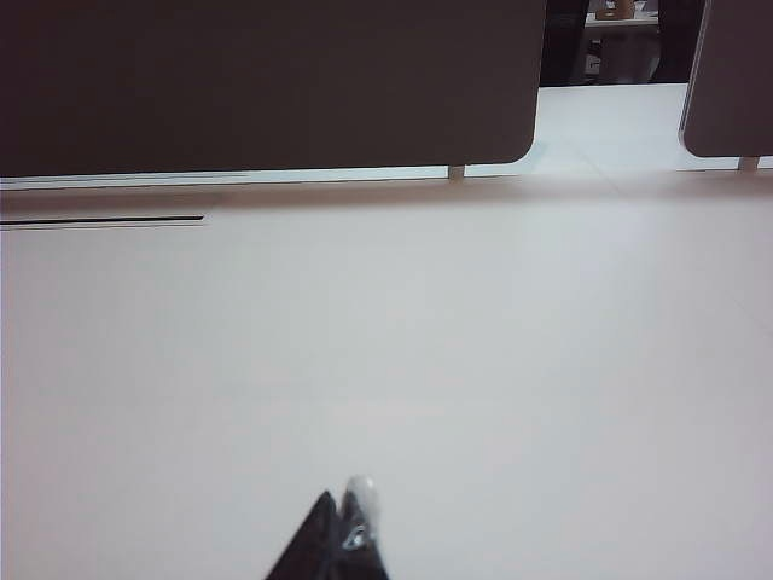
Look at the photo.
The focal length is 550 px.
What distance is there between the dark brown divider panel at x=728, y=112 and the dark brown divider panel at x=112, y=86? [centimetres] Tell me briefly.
~79.0cm

